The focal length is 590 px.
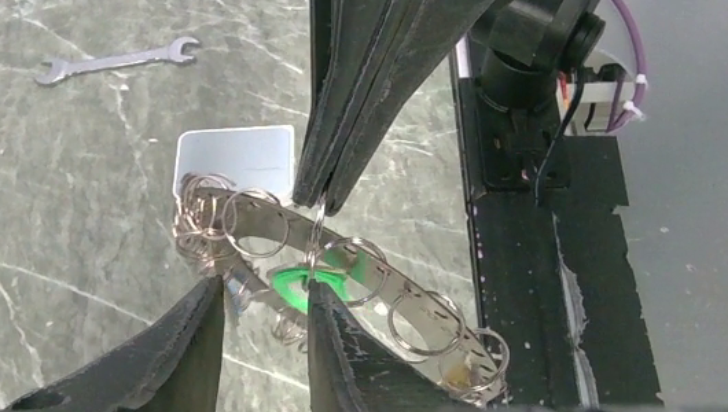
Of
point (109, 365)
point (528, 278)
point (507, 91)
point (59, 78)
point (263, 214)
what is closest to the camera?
point (109, 365)

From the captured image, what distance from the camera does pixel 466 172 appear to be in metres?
0.524

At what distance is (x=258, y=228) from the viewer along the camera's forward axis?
185 millimetres

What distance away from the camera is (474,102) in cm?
54.7

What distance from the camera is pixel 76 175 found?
1.723ft

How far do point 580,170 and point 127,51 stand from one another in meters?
0.448

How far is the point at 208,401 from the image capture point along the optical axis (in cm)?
11.7

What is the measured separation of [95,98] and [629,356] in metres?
0.519

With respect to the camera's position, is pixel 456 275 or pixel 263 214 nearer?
pixel 263 214

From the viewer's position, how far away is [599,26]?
429 millimetres

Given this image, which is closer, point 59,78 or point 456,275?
point 456,275

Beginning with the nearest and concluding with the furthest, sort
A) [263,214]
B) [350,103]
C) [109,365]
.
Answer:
[109,365], [350,103], [263,214]

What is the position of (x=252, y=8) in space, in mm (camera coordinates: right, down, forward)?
(-117, -205, 611)

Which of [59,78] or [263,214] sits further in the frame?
[59,78]

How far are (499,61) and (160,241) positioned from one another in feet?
1.045

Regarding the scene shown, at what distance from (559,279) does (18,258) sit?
0.454m

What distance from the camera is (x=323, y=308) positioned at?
0.119 m

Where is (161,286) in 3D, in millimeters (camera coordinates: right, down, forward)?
(-169, 67, 477)

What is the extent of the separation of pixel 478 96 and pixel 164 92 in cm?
29.7

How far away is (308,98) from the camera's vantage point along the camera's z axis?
0.561 m

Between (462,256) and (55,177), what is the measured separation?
0.374 m

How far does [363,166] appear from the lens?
156 mm

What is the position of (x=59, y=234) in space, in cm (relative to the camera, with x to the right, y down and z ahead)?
(-27.1, 2.5, 49.9)
